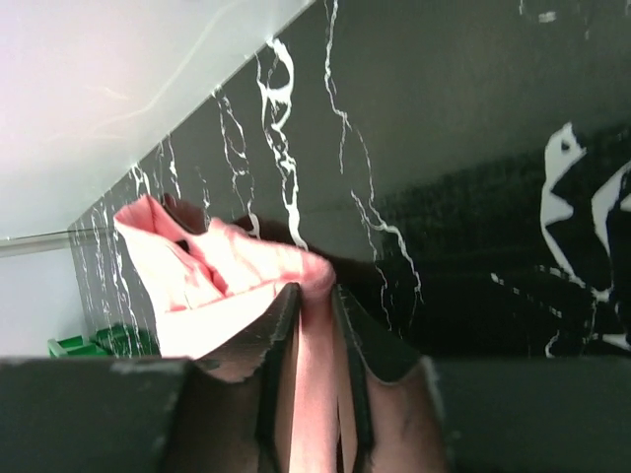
From the viewpoint of this photo, the spot at 487,38 is 10 cm away.
From where the picture was taken, the spot at 319,27 is about 14 cm away.
The depth of the spot at 141,353 is 42 cm.
The vector from the spot at 46,220 to the spot at 96,108 has a length of 48 cm.
